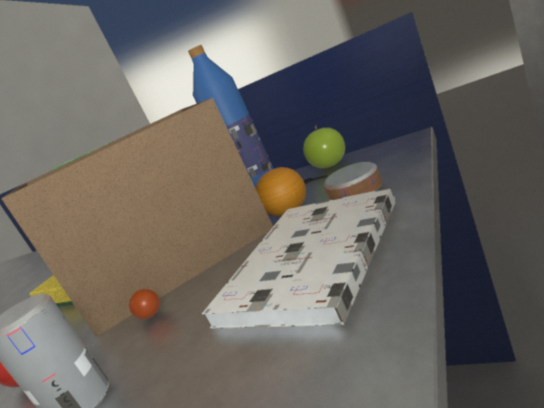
distance the book @ x=305, y=265 to the ball @ x=144, y=304:
22 cm
the ball @ x=144, y=304 depth value:
54 cm
farther of point x=78, y=176 and the book @ x=305, y=265:
point x=78, y=176
the can @ x=353, y=180 depth (from camera):
61 cm
true distance the can @ x=353, y=180 to point x=284, y=219:
12 cm
point x=506, y=217 depth (from camera):
201 cm
point x=499, y=335 depth (from camera):
128 cm
